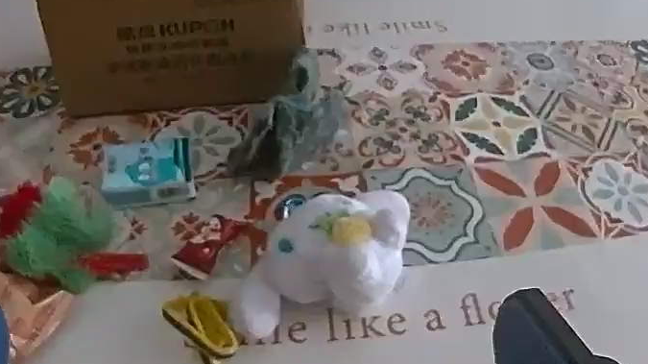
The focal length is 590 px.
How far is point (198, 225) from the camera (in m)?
0.452
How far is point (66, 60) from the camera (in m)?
0.517
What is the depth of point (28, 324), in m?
0.363
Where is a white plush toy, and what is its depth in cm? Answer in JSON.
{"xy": [333, 251], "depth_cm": 35.5}
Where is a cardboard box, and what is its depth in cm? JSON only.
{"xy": [156, 8], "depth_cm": 48.8}
